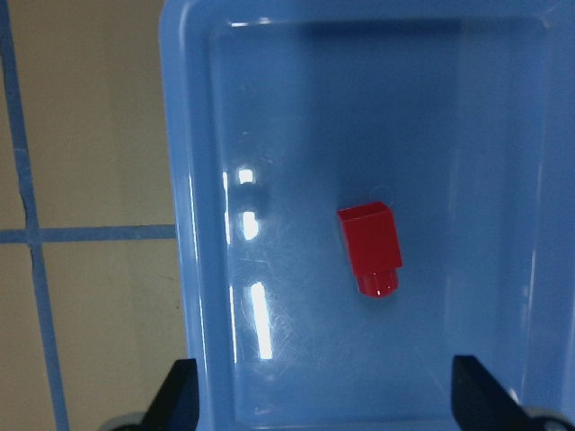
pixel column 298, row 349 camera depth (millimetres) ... 287
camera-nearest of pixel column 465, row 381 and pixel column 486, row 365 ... pixel column 465, row 381
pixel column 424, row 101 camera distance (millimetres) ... 257
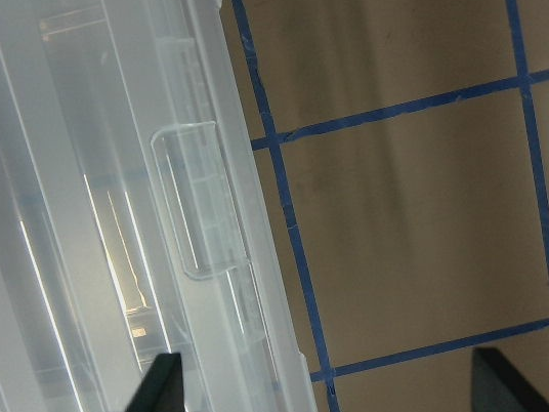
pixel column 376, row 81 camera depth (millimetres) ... 430
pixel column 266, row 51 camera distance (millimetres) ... 426
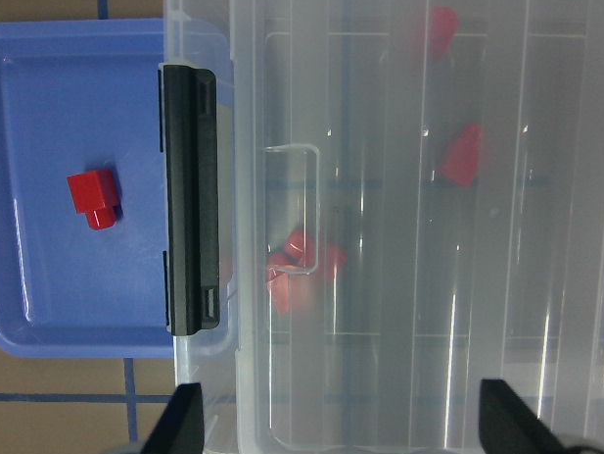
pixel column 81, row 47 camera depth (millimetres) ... 436
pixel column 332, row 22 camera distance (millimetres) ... 433
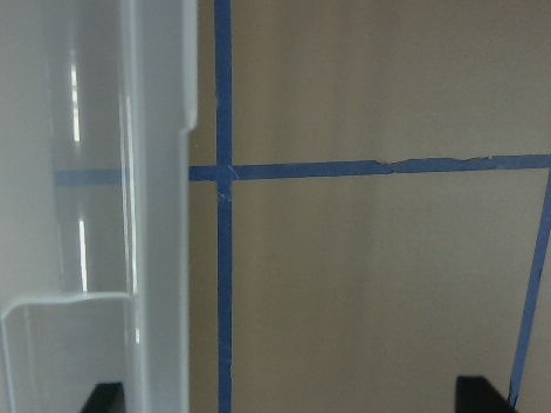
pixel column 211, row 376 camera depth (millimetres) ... 399
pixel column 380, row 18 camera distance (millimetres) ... 339
